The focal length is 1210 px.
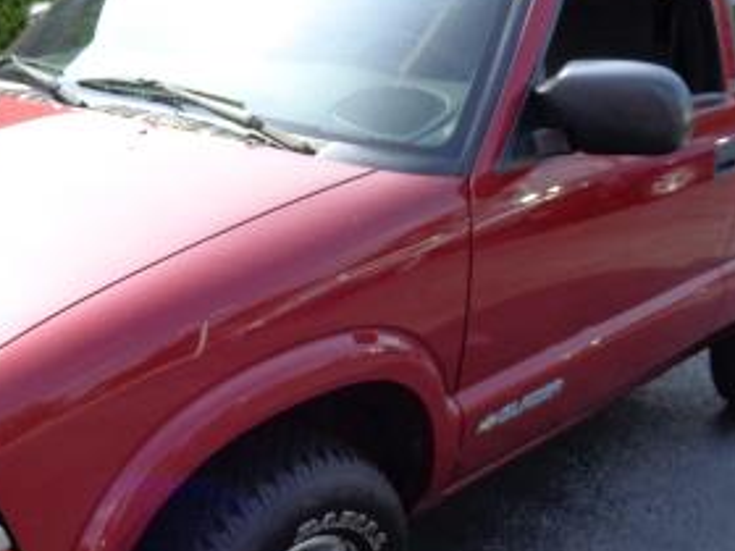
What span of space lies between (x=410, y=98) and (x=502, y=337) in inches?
24.3

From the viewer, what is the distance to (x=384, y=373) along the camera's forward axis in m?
2.58

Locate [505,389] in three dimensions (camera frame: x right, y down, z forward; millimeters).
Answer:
(333, 282, 3045)

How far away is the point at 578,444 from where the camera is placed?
15.0 feet

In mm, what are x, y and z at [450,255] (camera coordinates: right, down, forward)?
(178, -43, 2721)

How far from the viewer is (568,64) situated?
10.2ft

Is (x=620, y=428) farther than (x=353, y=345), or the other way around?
(x=620, y=428)

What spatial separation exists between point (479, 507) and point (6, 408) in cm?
241

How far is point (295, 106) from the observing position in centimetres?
293

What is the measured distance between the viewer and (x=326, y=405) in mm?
2644

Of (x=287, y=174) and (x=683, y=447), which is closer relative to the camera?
(x=287, y=174)

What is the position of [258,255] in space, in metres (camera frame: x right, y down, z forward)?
(-0.21, -0.04, 2.31)

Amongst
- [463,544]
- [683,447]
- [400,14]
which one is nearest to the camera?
[400,14]

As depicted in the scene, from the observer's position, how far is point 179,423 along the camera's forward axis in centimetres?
213

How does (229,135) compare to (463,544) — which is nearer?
(229,135)

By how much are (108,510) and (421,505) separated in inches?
44.4

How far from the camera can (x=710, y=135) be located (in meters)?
3.71

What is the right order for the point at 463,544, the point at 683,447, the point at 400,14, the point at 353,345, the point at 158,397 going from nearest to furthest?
the point at 158,397 < the point at 353,345 < the point at 400,14 < the point at 463,544 < the point at 683,447

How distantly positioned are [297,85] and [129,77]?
48cm

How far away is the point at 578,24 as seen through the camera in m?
3.39

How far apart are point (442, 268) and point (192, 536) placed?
84 cm

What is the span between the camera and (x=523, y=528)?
12.9 ft

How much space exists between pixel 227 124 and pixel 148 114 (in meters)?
0.24
